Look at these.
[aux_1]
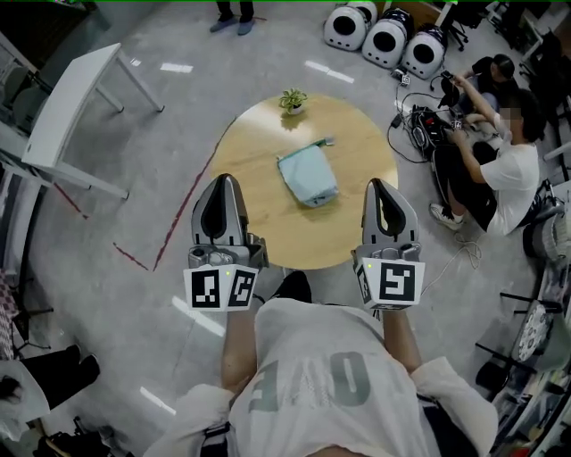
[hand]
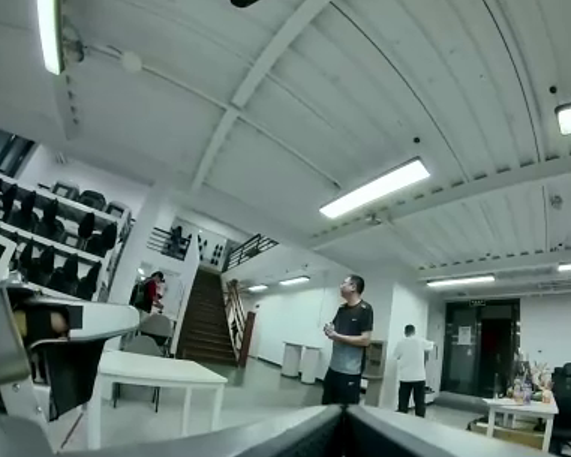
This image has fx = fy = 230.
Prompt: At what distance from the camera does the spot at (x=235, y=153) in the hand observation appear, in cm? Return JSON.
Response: {"estimate_cm": 272}

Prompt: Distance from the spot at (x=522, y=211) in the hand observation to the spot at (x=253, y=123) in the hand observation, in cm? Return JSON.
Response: {"estimate_cm": 314}

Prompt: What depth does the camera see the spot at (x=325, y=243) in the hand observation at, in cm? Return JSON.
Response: {"estimate_cm": 366}

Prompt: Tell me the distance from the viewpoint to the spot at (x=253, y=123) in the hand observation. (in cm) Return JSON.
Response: {"estimate_cm": 216}

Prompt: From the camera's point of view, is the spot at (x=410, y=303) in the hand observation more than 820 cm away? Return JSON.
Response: {"estimate": false}

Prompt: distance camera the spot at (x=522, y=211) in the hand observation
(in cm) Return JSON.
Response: {"estimate_cm": 188}

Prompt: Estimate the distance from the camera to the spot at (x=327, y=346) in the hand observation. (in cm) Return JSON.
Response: {"estimate_cm": 411}

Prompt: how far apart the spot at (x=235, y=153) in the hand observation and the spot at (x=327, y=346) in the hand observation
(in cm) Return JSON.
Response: {"estimate_cm": 378}

